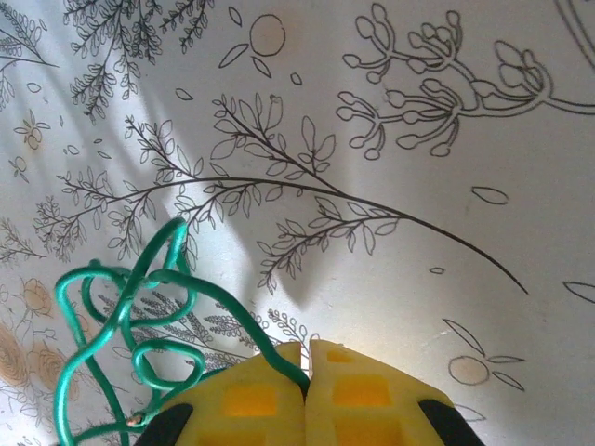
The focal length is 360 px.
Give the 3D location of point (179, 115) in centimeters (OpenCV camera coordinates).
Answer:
(-3.2, -2.9, 9.6)

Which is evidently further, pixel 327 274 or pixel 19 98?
pixel 19 98

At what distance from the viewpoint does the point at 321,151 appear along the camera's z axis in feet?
0.27

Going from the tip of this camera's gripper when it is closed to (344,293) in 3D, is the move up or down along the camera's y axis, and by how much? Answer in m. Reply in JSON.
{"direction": "up", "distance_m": 0.018}

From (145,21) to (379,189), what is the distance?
74 mm

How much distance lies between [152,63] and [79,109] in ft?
0.11

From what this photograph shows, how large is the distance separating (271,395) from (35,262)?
127 mm

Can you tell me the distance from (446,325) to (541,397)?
2.5 centimetres

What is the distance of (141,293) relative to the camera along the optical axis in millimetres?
123

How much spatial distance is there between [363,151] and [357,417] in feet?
0.17

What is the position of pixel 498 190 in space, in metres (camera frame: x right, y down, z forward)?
(0.039, -0.006, 0.071)

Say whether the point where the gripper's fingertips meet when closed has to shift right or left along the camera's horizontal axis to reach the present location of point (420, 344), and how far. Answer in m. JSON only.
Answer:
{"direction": "right", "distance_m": 0.028}

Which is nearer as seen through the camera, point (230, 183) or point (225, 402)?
point (225, 402)

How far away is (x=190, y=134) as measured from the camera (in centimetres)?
9.7

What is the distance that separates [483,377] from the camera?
3.25 inches

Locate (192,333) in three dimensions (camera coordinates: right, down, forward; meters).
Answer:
(-0.035, 0.036, 0.118)

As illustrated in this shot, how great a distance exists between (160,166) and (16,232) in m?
0.09

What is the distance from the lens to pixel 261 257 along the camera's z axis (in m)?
0.10

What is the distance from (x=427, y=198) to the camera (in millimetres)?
77

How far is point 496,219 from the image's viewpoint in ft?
0.24

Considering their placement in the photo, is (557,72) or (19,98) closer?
(557,72)

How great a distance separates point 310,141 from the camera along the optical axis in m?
0.08

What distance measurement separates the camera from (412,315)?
86mm

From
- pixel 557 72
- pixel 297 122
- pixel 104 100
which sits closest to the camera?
pixel 557 72

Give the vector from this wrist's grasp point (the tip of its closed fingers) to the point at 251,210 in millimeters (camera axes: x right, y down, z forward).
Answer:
(-14, -39, 2)

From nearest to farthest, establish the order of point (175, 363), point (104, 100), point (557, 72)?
point (557, 72) → point (104, 100) → point (175, 363)

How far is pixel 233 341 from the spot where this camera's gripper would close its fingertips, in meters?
0.03
